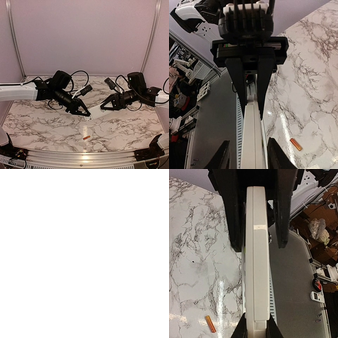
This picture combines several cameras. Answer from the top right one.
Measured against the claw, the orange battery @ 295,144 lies right.
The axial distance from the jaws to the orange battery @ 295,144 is 11cm.
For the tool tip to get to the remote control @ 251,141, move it 0cm to the right, 1cm up and 0cm back.
